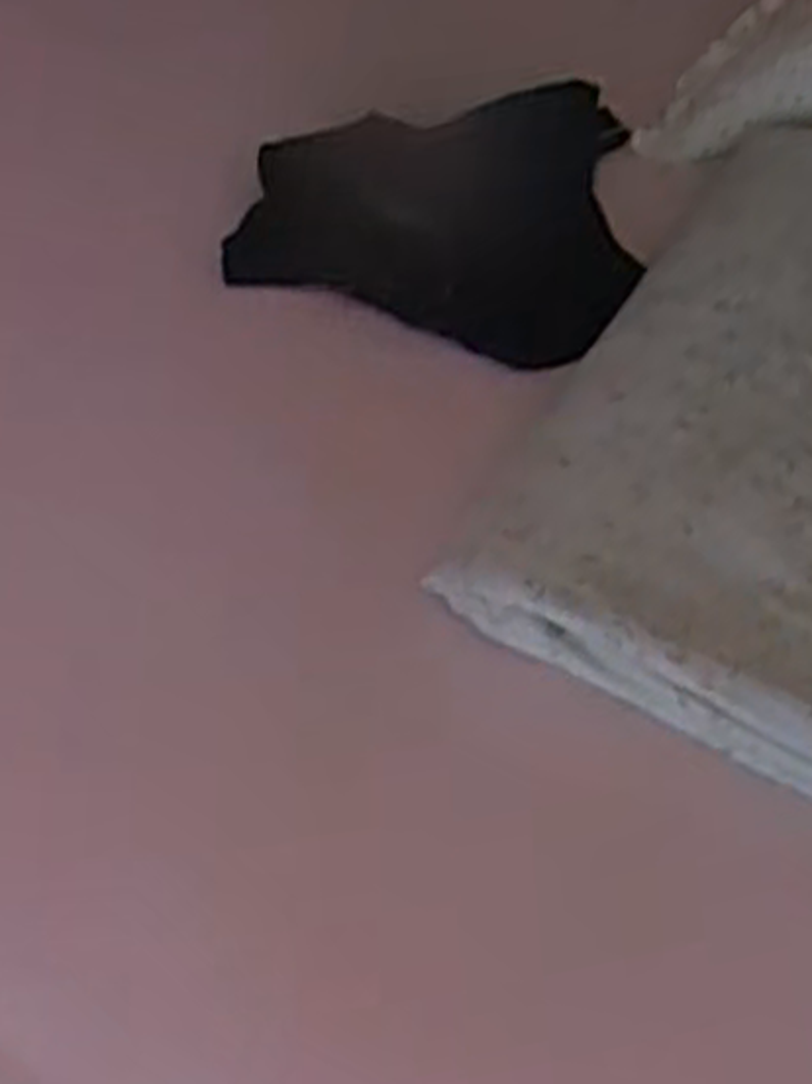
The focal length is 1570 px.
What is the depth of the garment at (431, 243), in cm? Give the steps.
Opposite edges: (223, 280), (604, 214)
Physical size ≈ 30.5 cm
Apparent size = √((604 - 223)² + (280 - 214)²) = 387 px
Distance from the camera = focal length · physical size / apparent size = 1570 · 30.5 / 387 = 123.7 cm
